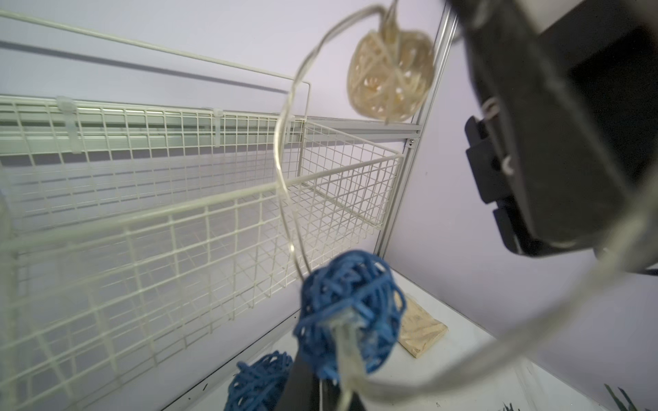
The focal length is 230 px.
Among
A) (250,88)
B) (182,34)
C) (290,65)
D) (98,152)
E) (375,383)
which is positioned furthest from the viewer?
(375,383)

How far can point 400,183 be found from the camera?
0.689 metres

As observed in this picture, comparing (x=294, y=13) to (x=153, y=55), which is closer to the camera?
(x=153, y=55)

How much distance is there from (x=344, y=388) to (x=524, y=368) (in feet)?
2.217

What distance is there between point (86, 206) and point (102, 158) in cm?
4.0

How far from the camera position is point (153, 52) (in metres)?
0.184

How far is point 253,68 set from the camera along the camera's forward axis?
0.248 m

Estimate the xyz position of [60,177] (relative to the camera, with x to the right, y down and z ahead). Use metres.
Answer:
(-0.184, -0.016, 0.161)

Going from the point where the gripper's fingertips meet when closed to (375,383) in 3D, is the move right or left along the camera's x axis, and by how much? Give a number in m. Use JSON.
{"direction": "right", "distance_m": 0.095}

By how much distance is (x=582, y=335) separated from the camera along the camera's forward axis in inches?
19.86

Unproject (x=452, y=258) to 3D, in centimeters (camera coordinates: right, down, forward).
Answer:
(36.8, 15.2, 66.3)

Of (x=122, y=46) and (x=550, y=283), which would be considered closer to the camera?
(x=122, y=46)

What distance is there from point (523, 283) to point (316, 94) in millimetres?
638

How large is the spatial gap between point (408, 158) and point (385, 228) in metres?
0.228

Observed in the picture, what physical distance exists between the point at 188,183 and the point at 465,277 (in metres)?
0.710

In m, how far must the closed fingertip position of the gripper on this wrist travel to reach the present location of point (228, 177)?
0.224

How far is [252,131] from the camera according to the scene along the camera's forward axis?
0.248 meters

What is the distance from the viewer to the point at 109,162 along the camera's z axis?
18.0cm

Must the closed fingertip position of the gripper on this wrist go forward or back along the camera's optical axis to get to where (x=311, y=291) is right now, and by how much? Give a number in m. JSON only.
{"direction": "back", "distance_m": 0.017}

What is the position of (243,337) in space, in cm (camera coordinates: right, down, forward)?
(-14.8, 23.2, 42.1)

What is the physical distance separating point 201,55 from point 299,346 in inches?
9.31

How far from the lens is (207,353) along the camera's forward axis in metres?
0.370

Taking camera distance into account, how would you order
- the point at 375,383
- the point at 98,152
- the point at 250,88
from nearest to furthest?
the point at 98,152 → the point at 250,88 → the point at 375,383

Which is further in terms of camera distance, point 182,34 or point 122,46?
point 182,34

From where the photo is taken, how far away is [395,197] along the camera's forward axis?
0.712 m

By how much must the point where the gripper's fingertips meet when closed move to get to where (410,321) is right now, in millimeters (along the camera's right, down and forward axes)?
(207, 216, 456)

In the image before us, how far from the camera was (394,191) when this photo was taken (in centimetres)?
69.7
